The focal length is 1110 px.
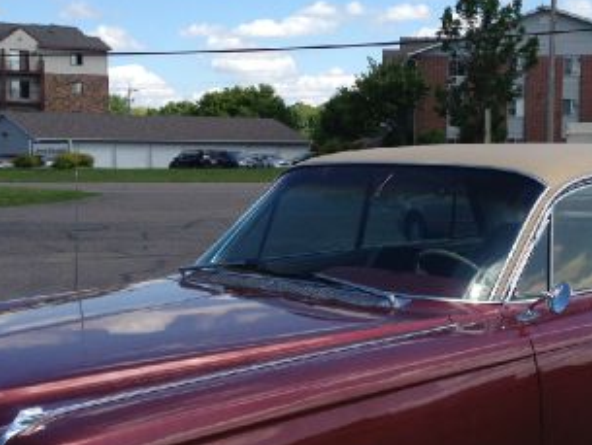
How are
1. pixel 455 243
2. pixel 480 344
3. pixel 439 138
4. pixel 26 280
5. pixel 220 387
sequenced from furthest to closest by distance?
pixel 439 138
pixel 26 280
pixel 455 243
pixel 480 344
pixel 220 387

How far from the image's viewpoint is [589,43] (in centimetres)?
7496

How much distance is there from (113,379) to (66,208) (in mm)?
25049

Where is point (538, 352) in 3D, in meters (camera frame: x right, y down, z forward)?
(0.79, 0.43, 3.59)

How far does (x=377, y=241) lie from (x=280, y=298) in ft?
1.83

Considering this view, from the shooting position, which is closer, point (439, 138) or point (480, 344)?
point (480, 344)

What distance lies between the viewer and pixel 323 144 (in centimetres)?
7862

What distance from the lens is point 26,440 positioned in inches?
101

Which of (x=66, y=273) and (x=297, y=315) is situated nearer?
(x=297, y=315)

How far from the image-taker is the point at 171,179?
2098 inches

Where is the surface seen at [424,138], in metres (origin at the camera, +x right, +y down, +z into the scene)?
(8.37, -5.45, 72.41)

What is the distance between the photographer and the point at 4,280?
41.3ft

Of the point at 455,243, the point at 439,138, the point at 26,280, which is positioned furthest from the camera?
the point at 439,138

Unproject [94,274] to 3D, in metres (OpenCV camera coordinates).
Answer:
(-2.32, 0.61, 12.93)

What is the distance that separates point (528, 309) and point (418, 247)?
56 centimetres

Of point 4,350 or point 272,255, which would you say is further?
point 272,255

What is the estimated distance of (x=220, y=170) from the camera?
72.8 m

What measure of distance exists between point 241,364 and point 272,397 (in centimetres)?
22

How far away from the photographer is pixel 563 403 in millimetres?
3627

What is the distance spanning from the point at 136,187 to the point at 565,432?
40.4 m

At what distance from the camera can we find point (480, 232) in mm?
4069

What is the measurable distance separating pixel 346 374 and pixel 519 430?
71 centimetres

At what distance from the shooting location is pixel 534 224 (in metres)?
3.99
